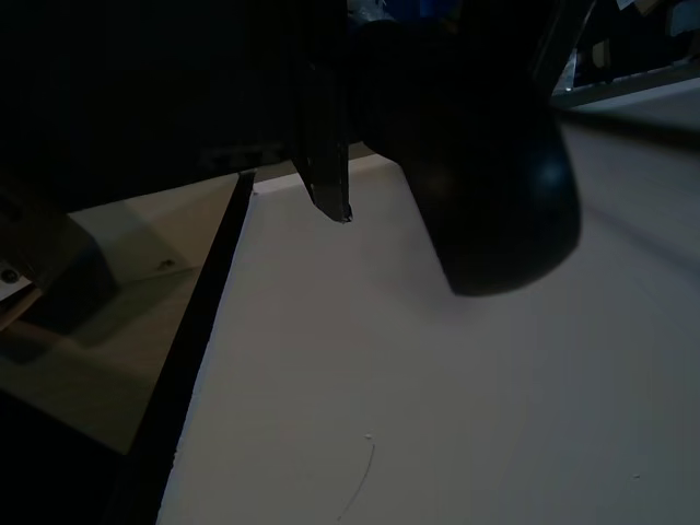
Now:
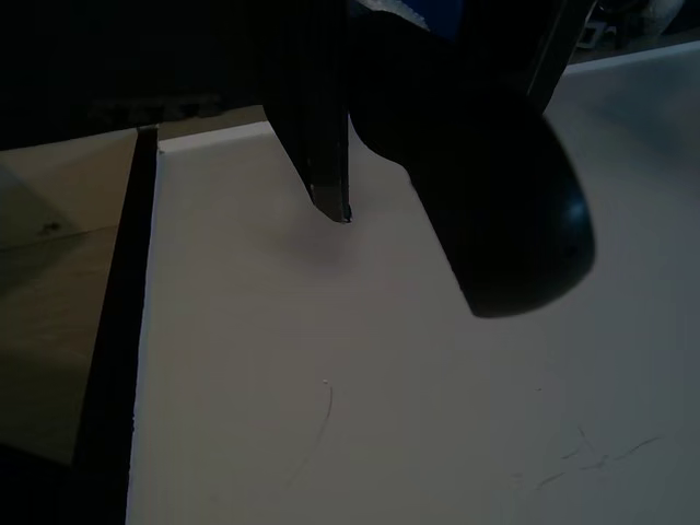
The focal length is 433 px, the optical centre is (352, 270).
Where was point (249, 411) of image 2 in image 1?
[283, 461]
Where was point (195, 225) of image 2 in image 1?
[270, 262]
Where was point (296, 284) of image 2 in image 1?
[356, 325]
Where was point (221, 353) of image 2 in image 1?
[268, 393]
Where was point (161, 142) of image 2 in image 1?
[256, 184]
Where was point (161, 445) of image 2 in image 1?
[191, 486]
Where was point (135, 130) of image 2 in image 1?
[236, 175]
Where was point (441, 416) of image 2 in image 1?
[500, 497]
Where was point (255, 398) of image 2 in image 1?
[291, 447]
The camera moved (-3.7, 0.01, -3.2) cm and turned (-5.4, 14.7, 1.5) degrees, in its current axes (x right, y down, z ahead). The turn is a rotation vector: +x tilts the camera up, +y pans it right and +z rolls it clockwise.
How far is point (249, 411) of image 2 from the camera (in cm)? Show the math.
Same point in image 1: (283, 461)
Lens distortion: small
With the camera's turn undone = (283, 461) rotated by (5.4, -14.7, -1.5) degrees = (171, 429)
Disparity in x = 171 − 249 = -78 px
Pixels from centre = 171 − 352 = -181 px
Depth = (focal length × move right − pixels from centre × move ahead) / disparity = (433 × (-3.7) − (-181) × (-3.2)) / (-78) = (-1602.1 − 579.2) / (-78) = -2181.3 / (-78) = 28.0 cm
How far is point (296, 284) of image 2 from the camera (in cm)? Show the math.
Same point in image 1: (356, 325)
Lens distortion: small
With the camera's turn undone = (356, 325) rotated by (5.4, -14.7, -1.5) degrees = (244, 286)
Disparity in x = 244 − 296 = -52 px
Pixels from centre = 244 − 352 = -108 px
Depth = (focal length × move right − pixels from centre × move ahead) / disparity = (433 × (-3.7) − (-108) × (-3.2)) / (-52) = (-1602.1 − 345.6) / (-52) = -1947.7 / (-52) = 37.5 cm
